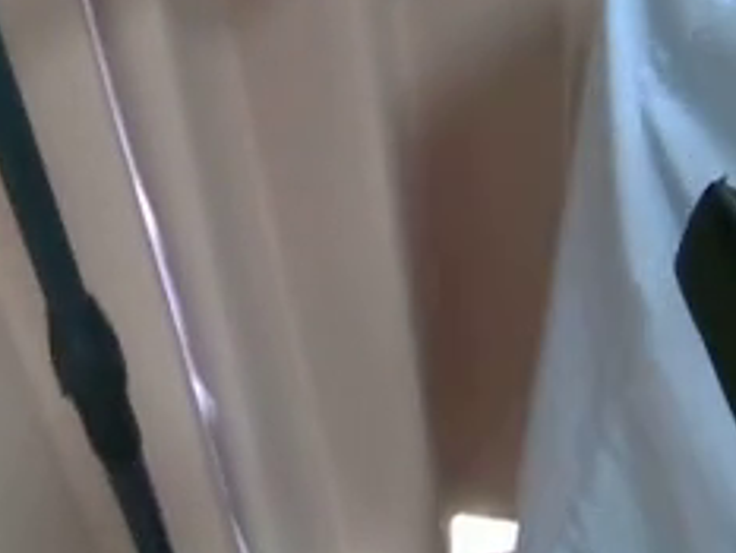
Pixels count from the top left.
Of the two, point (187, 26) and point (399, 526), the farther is point (399, 526).
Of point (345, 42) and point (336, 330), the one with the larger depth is point (336, 330).
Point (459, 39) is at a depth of 80.6 cm.
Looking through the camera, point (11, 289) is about 73.3 cm away.
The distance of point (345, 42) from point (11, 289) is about 30.8 cm.
